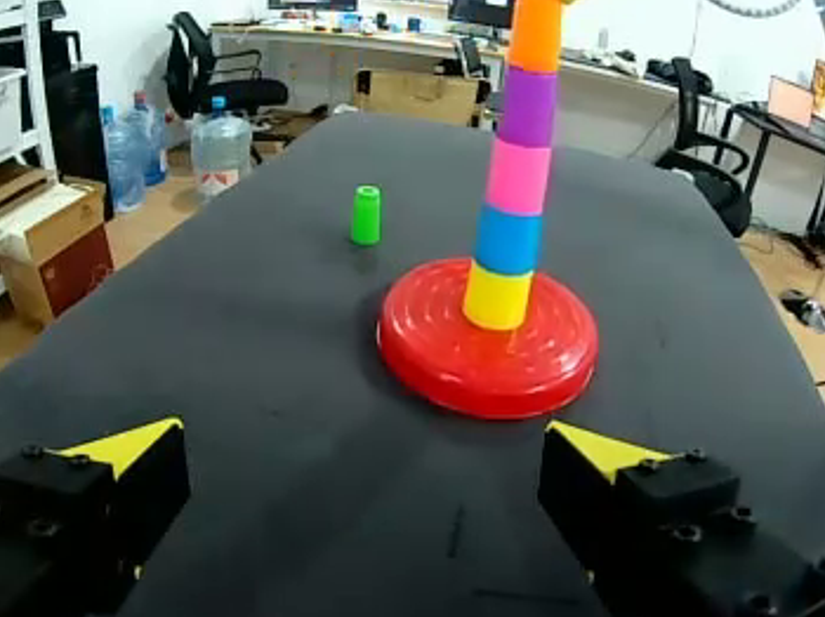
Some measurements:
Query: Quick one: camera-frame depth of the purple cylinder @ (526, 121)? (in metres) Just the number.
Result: 0.291
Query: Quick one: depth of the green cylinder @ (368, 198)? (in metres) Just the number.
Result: 0.501
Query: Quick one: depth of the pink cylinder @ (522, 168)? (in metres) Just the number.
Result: 0.304
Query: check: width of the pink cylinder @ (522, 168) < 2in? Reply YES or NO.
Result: YES
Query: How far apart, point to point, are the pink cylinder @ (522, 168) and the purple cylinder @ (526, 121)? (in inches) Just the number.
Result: 1.2
